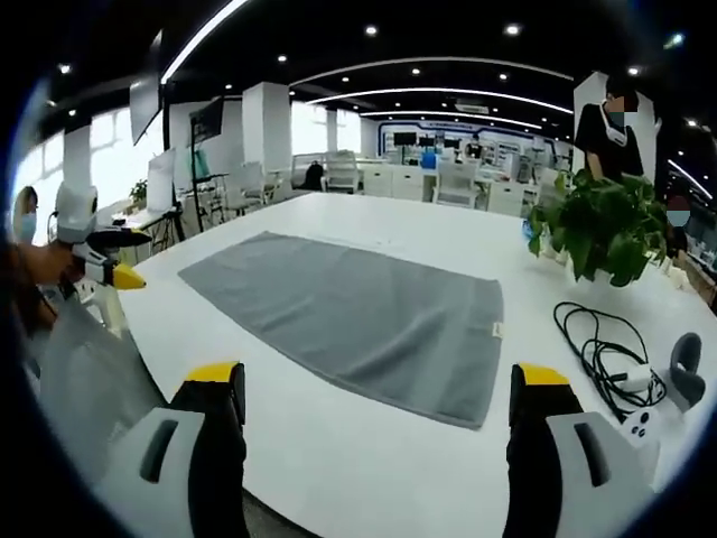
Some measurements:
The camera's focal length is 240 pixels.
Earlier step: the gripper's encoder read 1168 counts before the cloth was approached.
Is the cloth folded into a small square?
No, it's spread out.
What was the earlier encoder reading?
The encoder read 1168 counts.
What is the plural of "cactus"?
Cacti or cactuses.
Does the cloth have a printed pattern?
The cloth looks plain, with only some soft creases and a small pale tag at its edge.
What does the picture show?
A wide-angle view of an office or lab, with two gripper jaws in front of a white table holding a grey cloth, a leafy plant and a black cable.
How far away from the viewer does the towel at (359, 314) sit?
1.2 feet
